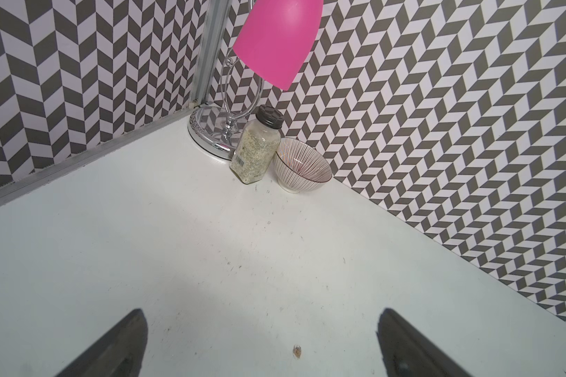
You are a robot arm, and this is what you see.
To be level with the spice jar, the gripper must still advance 28.1 centimeters.
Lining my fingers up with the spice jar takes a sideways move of 0.9 centimeters right.
